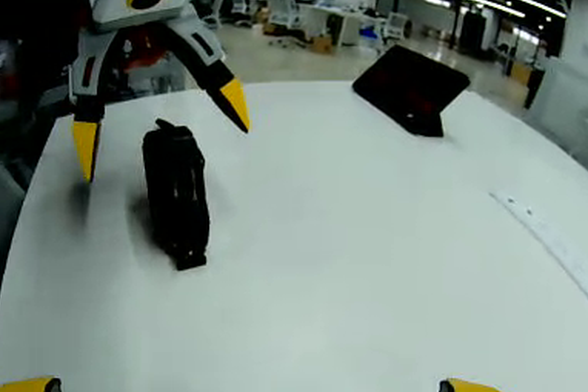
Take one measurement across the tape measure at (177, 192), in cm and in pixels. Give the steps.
Real size ~ 4.6 cm
Endpoints: (148, 196), (205, 190)
Size in pixels = sqrt((205 - 148)**2 + (196 - 190)**2) = 57 px
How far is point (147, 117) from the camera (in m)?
0.483
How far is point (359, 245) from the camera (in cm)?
28.0
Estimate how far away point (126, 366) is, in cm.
18.8
